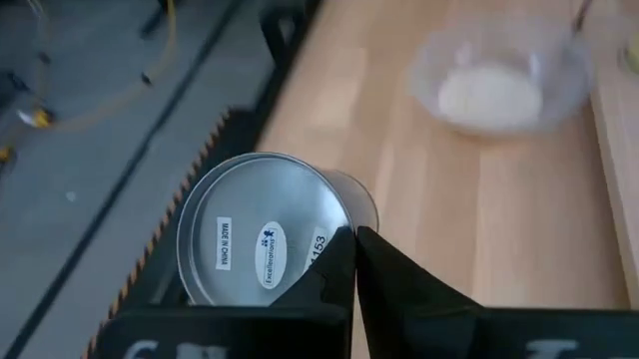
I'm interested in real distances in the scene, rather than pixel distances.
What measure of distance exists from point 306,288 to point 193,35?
2.654 m

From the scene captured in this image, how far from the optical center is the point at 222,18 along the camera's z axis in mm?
2329

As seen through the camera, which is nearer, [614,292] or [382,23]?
[614,292]

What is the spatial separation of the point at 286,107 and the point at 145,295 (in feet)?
0.853

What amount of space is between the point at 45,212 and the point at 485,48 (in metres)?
2.132

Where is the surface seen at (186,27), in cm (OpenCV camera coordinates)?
(-101.5, -116.0, 239.3)

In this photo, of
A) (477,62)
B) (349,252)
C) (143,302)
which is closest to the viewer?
(349,252)

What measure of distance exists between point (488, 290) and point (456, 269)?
2.7 centimetres

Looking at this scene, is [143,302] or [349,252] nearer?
[349,252]

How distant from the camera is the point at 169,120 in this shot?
6.070 feet

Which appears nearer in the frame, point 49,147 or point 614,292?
point 614,292

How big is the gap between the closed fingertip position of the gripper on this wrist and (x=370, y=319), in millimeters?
32

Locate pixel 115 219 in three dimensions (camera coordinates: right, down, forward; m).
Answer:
(-0.997, 0.180, 1.545)

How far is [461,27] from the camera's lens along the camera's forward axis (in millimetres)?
345

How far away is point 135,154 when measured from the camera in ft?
5.781

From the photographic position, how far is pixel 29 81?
98.41 inches

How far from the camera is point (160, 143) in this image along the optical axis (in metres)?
1.762

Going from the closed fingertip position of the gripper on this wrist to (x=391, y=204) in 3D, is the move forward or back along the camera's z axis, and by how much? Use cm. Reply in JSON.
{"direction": "forward", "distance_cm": 19.8}

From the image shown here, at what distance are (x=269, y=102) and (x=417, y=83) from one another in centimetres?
18.4

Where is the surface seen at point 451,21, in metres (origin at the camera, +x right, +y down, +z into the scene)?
(0.174, -0.217, 0.431)

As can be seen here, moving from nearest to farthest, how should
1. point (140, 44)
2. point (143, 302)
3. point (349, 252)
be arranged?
point (349, 252)
point (143, 302)
point (140, 44)

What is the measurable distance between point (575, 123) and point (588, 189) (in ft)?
0.247

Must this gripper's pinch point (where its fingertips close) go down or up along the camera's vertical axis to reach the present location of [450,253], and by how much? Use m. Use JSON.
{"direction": "down", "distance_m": 0.041}

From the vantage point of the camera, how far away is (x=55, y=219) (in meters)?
1.639

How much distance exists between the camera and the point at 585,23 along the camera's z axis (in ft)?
1.030

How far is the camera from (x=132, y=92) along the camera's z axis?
2094 millimetres

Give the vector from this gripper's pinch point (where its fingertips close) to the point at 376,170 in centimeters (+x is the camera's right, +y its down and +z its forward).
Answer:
(4.6, -3.2, 22.2)
